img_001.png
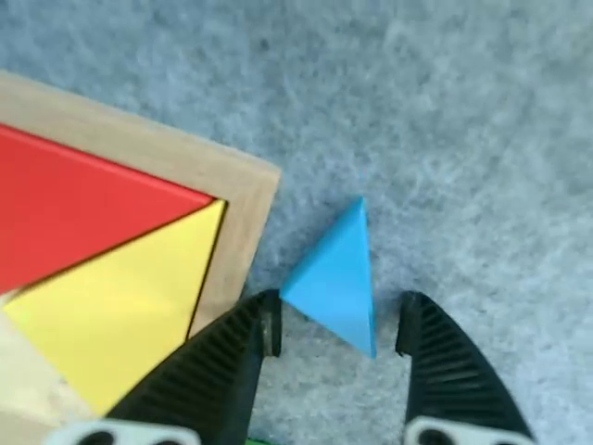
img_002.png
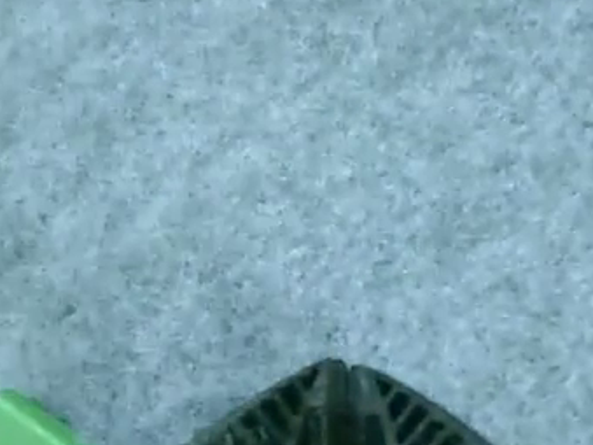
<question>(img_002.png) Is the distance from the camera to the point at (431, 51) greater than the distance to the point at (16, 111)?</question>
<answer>no</answer>
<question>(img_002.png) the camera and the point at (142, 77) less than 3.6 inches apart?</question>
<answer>no</answer>
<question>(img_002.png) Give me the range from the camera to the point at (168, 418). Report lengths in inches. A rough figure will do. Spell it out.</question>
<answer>six inches</answer>
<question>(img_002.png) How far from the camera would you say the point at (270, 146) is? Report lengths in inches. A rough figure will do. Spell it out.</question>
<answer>six inches</answer>
